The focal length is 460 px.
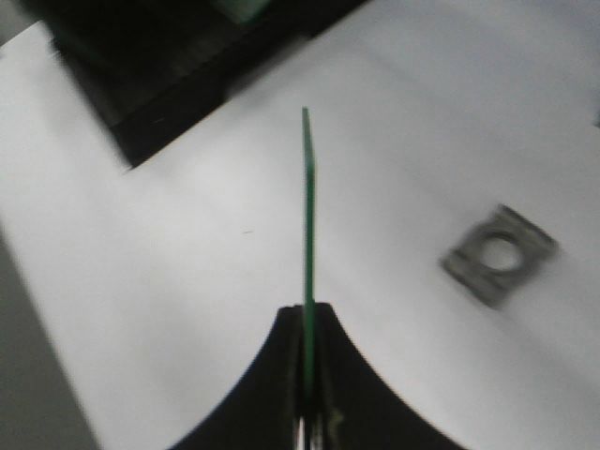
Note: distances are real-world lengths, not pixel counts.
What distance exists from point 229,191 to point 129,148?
0.09 meters

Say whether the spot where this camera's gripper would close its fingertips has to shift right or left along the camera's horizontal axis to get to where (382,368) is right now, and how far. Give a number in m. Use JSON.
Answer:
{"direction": "right", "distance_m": 0.045}

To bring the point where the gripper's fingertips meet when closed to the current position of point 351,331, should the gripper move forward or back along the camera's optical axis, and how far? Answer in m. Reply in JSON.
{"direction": "forward", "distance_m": 0.157}

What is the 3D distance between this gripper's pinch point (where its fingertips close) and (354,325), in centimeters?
16.5

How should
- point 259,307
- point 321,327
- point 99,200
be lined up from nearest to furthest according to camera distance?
point 321,327, point 259,307, point 99,200

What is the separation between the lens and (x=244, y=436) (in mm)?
64

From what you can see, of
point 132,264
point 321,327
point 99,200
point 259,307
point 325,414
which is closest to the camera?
point 325,414

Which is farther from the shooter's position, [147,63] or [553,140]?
[147,63]

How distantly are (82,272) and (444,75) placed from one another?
11.91 inches

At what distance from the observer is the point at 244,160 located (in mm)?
351

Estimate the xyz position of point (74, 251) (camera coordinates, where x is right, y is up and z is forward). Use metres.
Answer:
(-0.165, -0.028, 0.344)

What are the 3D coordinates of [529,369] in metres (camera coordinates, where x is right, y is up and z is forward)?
(0.122, -0.082, 0.245)

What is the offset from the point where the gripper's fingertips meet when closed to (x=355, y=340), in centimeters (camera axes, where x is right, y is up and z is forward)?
(3.1, -4.2, 15.4)

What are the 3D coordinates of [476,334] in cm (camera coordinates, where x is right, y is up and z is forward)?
(10.0, -6.7, 25.8)

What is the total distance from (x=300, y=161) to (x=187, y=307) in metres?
0.13

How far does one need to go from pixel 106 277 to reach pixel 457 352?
0.775ft

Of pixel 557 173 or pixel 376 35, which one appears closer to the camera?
pixel 557 173

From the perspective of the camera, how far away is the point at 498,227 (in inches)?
10.75

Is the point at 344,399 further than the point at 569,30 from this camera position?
No

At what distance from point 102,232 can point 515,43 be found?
339mm

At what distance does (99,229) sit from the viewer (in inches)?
13.75

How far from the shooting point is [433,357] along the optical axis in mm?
257

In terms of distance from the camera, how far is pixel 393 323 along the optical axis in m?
0.27

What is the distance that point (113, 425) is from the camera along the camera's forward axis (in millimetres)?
278

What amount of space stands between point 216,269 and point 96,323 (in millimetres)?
88

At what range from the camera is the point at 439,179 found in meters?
0.31

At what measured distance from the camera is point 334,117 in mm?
352
